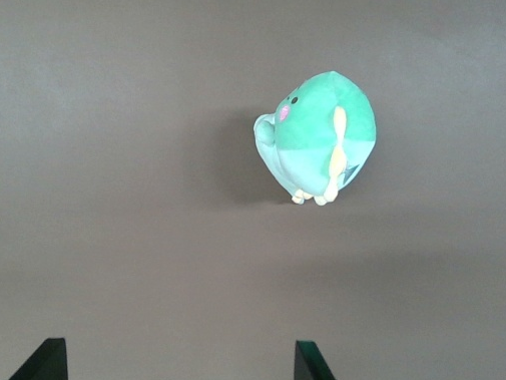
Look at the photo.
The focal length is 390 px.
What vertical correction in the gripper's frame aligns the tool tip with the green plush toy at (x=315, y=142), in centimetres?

9.9 centimeters up

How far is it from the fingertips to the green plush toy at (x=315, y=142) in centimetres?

~27.7 centimeters

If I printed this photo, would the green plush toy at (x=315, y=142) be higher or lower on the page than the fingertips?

higher

